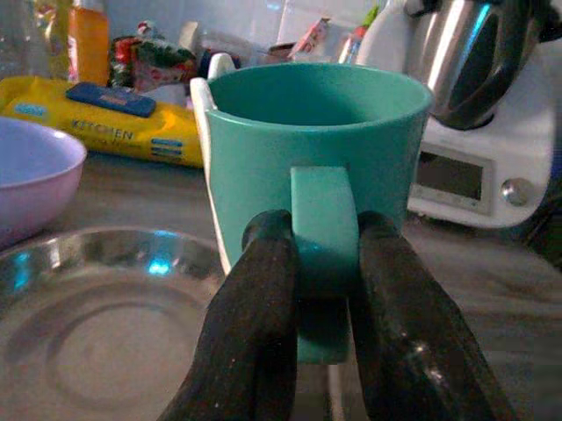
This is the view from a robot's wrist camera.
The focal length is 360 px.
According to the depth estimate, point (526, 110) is 19.8 inches from the camera.
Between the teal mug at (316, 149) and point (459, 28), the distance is 18.9 inches.
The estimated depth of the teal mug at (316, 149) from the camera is 3.6 inches.
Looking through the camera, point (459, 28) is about 17.9 inches away.
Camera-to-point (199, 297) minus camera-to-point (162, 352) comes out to 1.4 inches.
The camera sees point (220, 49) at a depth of 24.7 inches.
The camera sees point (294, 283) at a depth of 2.6 inches.
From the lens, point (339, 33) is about 25.9 inches away.
